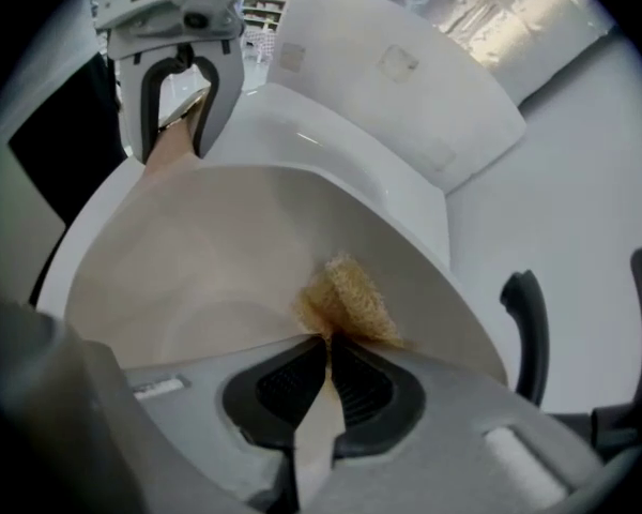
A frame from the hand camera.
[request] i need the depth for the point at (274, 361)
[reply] 6.8cm
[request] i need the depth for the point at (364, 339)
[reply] 10.2cm
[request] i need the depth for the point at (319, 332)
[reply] 11.3cm
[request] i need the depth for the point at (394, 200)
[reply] 21.2cm
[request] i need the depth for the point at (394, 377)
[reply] 5.3cm
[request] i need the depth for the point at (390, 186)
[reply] 21.6cm
